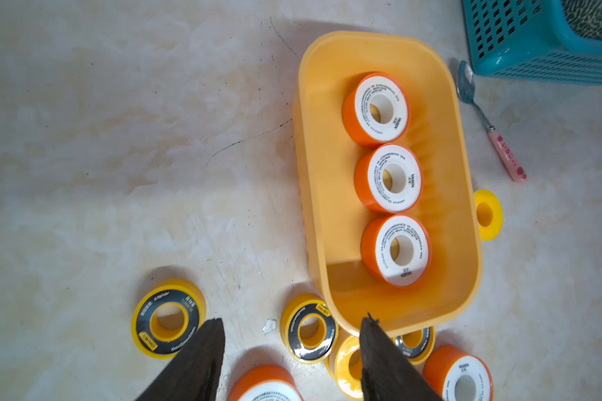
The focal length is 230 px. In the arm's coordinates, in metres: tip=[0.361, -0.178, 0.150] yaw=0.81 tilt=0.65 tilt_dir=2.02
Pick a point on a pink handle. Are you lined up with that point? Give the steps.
Pink handle: pixel (515, 170)
Spot straight below the gripper: (249, 278)
Offset right in the picture ≈ 0.352 m
Offset up in the picture ≈ 0.117 m
Picture right, in the arm's axes = (cos(yaw), sin(yaw)) = (cos(0.81), sin(0.81)) = (0.689, 0.724)
Picture up, in the arm's axes = (-sin(yaw), cos(yaw)) = (-0.724, 0.689)
Move = offset right × picture right + offset up × picture up = 0.352 × (0.689, 0.724) + 0.117 × (-0.724, 0.689) = (0.158, 0.335) m
Target = tip + move = (0.361, -0.178) + (0.158, 0.335) = (0.519, 0.157) m
Length of the move = √(0.158² + 0.335²) = 0.370 m
Lined up (within 0.02 m)? 0.370 ≥ 0.02, so no
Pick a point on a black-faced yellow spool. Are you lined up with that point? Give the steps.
Black-faced yellow spool: pixel (308, 326)
Spot straight below the gripper: (249, 278)
Offset right in the picture ≈ 0.058 m
Offset up in the picture ≈ -0.045 m
Picture right, in the arm's axes = (cos(yaw), sin(yaw)) = (cos(0.81), sin(0.81)) = (0.689, 0.724)
Picture up, in the arm's axes = (-sin(yaw), cos(yaw)) = (-0.724, 0.689)
Move = offset right × picture right + offset up × picture up = 0.058 × (0.689, 0.724) + (-0.045) × (-0.724, 0.689) = (0.073, 0.011) m
Target = tip + move = (0.361, -0.178) + (0.073, 0.011) = (0.434, -0.167) m
Length of the move = √(0.073² + 0.011²) = 0.074 m
Lined up (within 0.02 m)? 0.074 ≥ 0.02, so no
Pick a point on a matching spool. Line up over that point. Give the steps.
Matching spool: pixel (159, 339)
Spot straight below the gripper: (249, 278)
Offset right in the picture ≈ -0.072 m
Offset up in the picture ≈ -0.038 m
Picture right, in the arm's axes = (cos(yaw), sin(yaw)) = (cos(0.81), sin(0.81)) = (0.689, 0.724)
Picture up, in the arm's axes = (-sin(yaw), cos(yaw)) = (-0.724, 0.689)
Move = offset right × picture right + offset up × picture up = -0.072 × (0.689, 0.724) + (-0.038) × (-0.724, 0.689) = (-0.022, -0.078) m
Target = tip + move = (0.361, -0.178) + (-0.022, -0.078) = (0.339, -0.256) m
Length of the move = √((-0.022)² + (-0.078)²) = 0.081 m
Lined up to begin with (within 0.02 m)? 0.081 ≥ 0.02, so no
